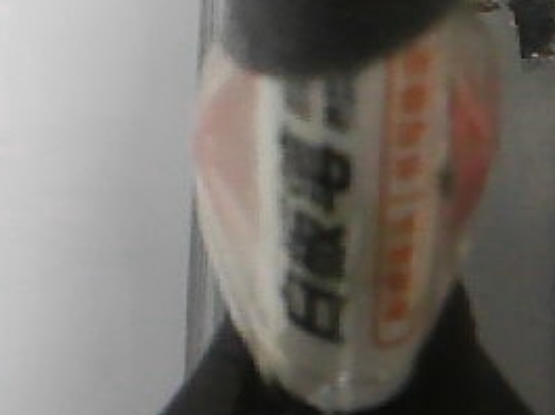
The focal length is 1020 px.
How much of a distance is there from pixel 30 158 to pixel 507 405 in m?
0.26

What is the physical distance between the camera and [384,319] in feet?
0.32

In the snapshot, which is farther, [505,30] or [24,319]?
[505,30]

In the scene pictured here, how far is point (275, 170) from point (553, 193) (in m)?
0.96

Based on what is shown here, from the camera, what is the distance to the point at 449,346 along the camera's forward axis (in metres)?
0.11

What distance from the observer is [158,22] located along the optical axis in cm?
36.7

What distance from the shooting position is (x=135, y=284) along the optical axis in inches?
14.42

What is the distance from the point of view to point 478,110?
0.292 ft

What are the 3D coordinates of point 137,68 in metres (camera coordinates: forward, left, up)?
(0.362, 0.049, 0.049)

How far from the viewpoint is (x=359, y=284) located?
9.4 centimetres

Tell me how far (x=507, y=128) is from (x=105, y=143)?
2.378 feet

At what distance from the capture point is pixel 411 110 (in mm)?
83

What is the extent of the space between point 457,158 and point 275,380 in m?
0.03

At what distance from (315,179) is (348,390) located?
0.082 feet

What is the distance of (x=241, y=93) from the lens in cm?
8.9

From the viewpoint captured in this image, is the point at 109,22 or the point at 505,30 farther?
the point at 505,30

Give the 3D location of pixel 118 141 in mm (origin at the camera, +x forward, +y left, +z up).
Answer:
(358, 55, 23)

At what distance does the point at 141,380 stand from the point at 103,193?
0.225 feet

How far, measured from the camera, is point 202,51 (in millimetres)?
380

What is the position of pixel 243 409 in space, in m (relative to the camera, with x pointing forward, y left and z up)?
(0.103, 0.003, -0.020)
